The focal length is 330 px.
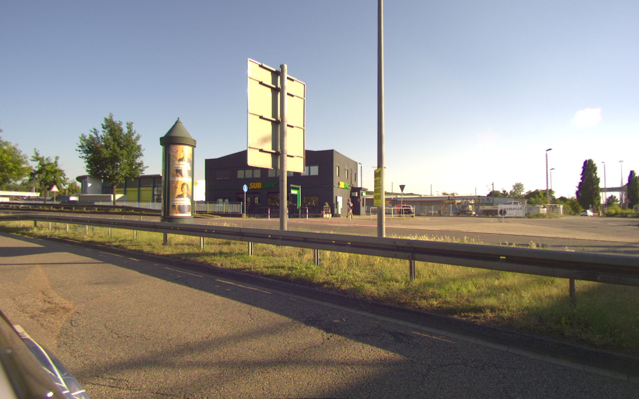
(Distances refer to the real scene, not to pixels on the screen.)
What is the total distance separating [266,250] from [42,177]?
42.5 metres

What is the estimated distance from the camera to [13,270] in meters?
7.58

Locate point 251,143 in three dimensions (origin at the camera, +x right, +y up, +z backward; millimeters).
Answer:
(-1806, 1530, -9541)

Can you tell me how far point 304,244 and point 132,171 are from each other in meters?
35.4

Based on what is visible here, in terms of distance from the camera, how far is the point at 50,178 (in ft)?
128

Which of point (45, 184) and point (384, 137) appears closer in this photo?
point (384, 137)

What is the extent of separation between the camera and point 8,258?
918cm

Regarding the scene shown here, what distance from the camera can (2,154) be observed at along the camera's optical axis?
25.6 m

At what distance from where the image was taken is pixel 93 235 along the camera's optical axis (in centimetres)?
1273

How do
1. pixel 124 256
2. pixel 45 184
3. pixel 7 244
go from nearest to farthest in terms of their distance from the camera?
pixel 124 256 → pixel 7 244 → pixel 45 184

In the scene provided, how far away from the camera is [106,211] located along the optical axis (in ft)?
129

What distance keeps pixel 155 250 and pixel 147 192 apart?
50.0 metres

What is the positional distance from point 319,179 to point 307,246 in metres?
31.5

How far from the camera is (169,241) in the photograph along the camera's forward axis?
10449 millimetres

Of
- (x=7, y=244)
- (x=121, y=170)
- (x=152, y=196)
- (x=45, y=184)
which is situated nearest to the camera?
(x=7, y=244)

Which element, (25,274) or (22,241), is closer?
(25,274)

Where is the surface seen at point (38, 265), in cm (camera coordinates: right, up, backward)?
(-663, -158, -798)

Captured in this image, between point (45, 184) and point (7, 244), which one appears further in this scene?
point (45, 184)

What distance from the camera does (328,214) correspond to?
1363 inches

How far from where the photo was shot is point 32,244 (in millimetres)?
12286

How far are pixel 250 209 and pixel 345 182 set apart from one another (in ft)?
39.8

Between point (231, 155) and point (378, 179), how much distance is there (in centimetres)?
3631

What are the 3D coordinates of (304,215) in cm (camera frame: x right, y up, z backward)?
(-105, -178, -3478)
